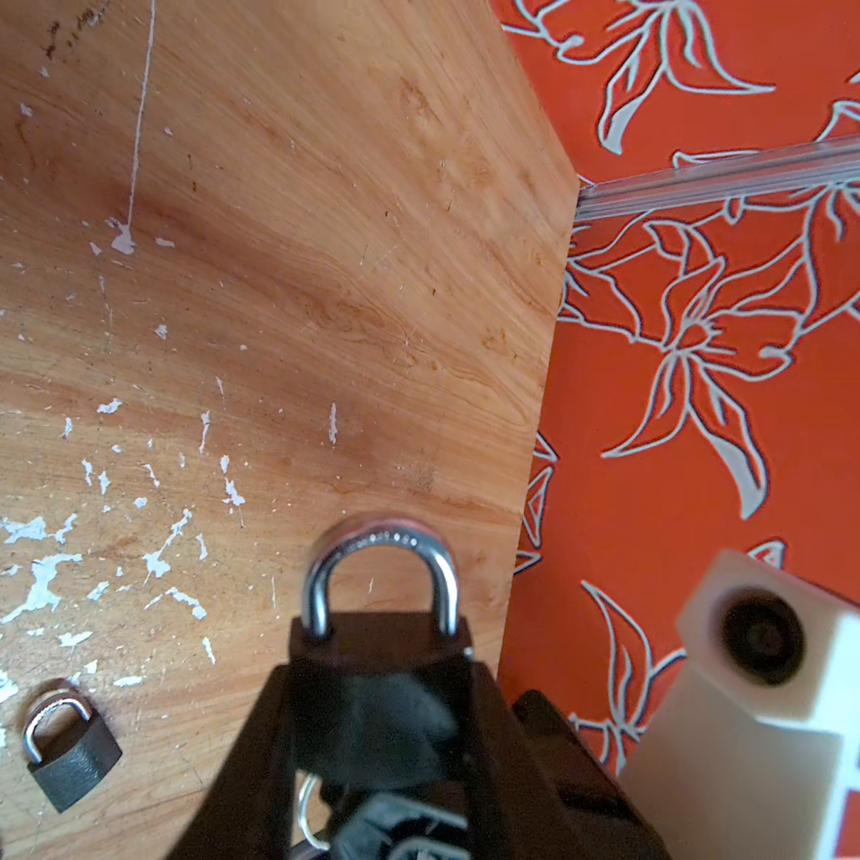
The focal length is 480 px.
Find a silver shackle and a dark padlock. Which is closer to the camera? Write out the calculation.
Silver shackle: at (346, 539), depth ≈ 8.4 cm
Dark padlock: at (79, 757), depth ≈ 23.0 cm
Comparison: 8.4 < 23.0
Answer: silver shackle
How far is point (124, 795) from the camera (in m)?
0.26
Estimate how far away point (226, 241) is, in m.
0.28
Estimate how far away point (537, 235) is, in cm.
59.4
